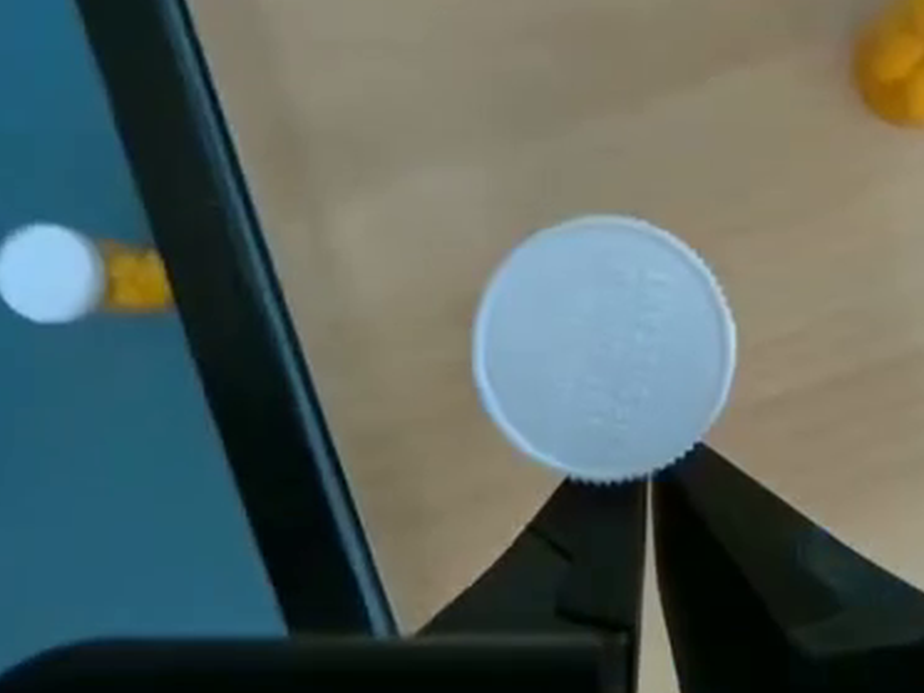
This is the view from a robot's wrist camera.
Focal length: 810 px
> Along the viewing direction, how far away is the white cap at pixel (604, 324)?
roughly 85 mm
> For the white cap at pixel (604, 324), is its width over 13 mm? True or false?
true
